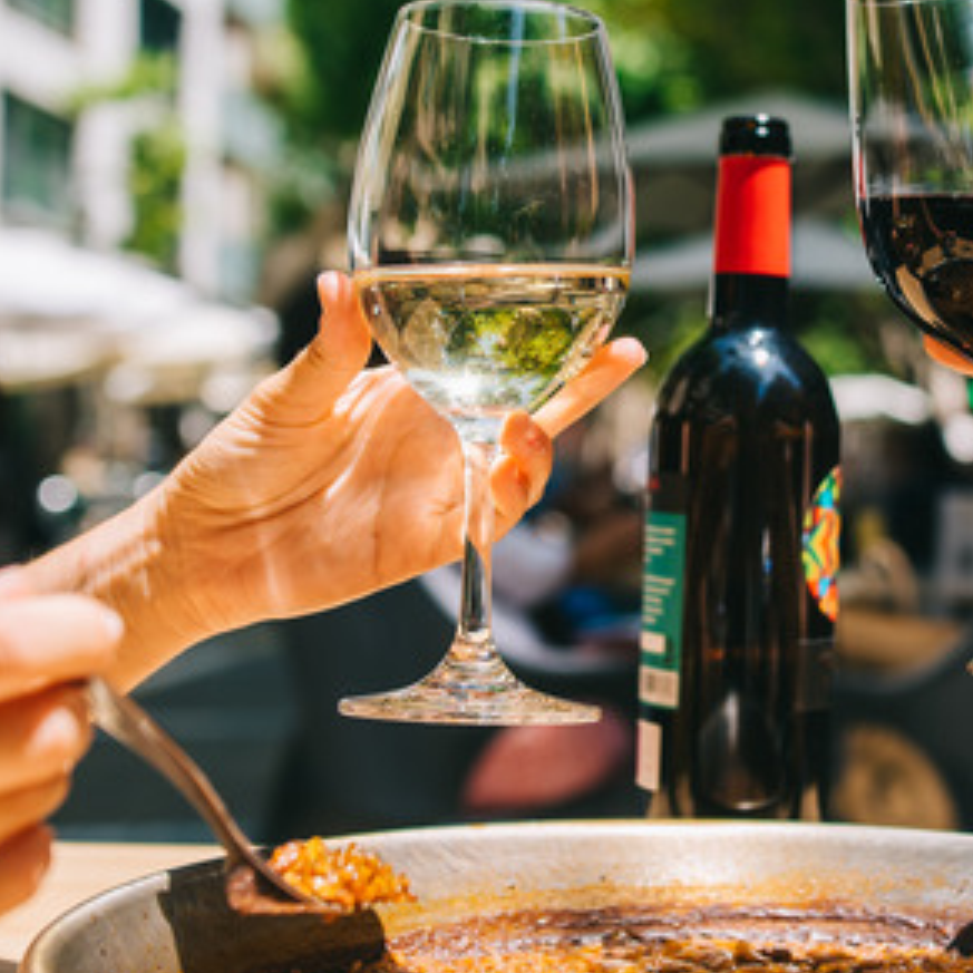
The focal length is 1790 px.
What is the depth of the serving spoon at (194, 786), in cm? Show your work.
Opposite edges: (88, 686), (326, 916)
Actual size across the line of sight: about 14.4 cm
Size in the image = sqrt((326 - 88)^2 + (916 - 686)^2) = 331 px
Distance from the camera = focal length * actual size / size in the image = 1790 * 14.4 / 331 = 77.9 cm
